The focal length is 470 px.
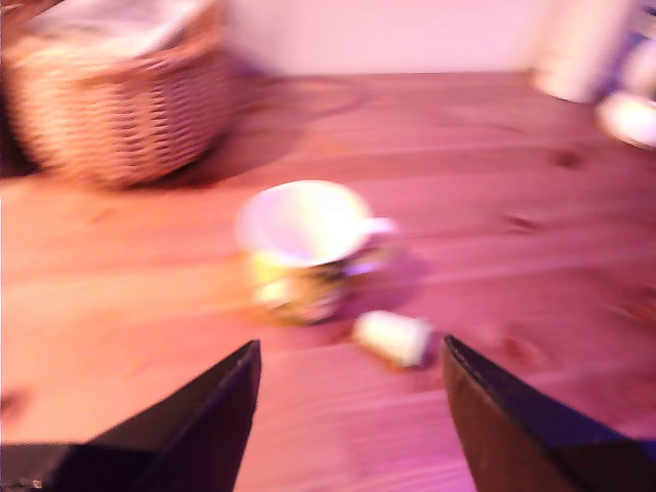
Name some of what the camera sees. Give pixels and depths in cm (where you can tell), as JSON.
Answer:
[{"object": "coffee cup", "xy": [305, 246]}, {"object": "coffee capsule", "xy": [391, 338], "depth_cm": 35.0}, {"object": "reddish-brown counter", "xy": [533, 278], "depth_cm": 42.0}]

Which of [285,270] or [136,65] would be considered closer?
[285,270]

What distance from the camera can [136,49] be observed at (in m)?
0.399

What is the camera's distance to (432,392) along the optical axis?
33.4cm

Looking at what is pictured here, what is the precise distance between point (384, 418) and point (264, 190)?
289 mm

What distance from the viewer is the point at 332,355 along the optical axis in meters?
0.356

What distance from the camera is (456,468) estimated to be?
0.294 metres

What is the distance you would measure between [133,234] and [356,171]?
0.825ft

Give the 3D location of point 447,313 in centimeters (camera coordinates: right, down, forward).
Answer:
(10.0, 5.6, 38.8)

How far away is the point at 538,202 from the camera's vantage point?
0.506 m

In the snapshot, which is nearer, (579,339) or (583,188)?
(579,339)

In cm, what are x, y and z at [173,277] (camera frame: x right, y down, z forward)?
(-13.6, 2.8, 41.6)

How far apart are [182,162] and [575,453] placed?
47.8 cm

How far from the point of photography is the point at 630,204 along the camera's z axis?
1.657ft

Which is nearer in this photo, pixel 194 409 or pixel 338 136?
pixel 194 409

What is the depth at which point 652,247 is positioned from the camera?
453mm

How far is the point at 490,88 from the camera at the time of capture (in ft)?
2.360
